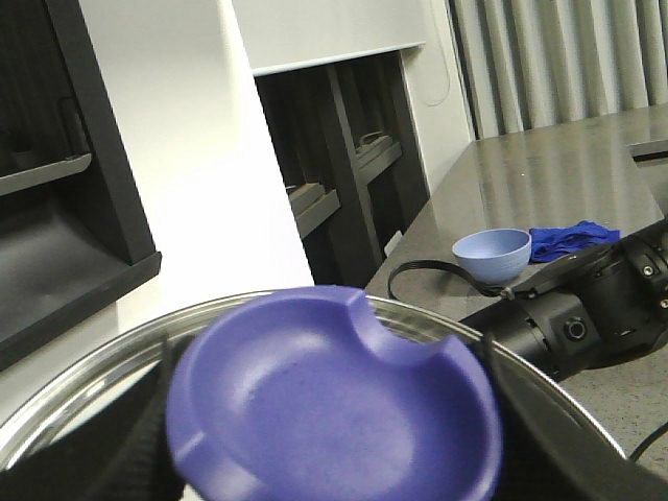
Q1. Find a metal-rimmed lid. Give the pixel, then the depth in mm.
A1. <95, 360>, 210 mm

